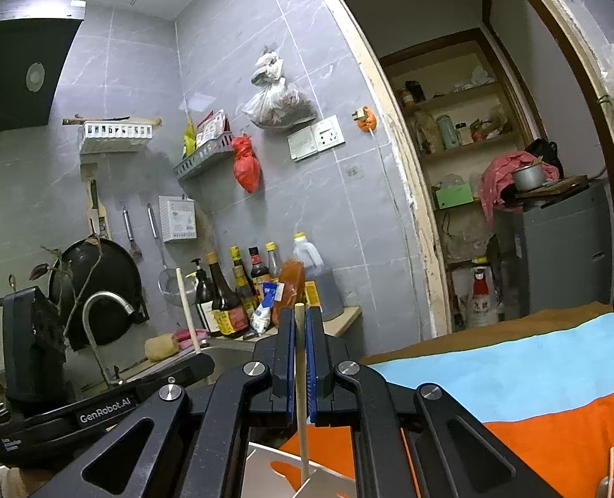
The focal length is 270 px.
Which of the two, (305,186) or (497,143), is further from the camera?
(497,143)

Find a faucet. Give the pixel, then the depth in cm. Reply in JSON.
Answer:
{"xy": [87, 330], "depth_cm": 47.1}

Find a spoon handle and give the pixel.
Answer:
(605, 486)

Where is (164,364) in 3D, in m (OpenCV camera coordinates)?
(-0.411, 0.340, 0.656)

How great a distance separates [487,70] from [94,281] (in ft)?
8.071

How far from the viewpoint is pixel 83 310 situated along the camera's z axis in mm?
473

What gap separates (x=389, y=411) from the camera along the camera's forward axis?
0.204 feet

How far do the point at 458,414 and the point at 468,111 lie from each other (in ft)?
7.052

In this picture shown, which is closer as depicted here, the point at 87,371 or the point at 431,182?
the point at 87,371

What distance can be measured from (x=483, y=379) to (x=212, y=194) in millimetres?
1032

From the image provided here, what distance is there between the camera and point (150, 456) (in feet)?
0.136

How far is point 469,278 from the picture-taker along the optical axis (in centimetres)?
169.2

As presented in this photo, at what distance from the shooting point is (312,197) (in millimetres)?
794

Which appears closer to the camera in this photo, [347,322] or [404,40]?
[347,322]

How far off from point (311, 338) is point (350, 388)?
0.027 meters

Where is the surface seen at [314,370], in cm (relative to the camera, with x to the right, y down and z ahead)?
(0.3, 4.0, 8.1)

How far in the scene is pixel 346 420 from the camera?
2.72 inches

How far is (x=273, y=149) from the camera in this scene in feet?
2.710

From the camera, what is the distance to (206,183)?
1015 millimetres
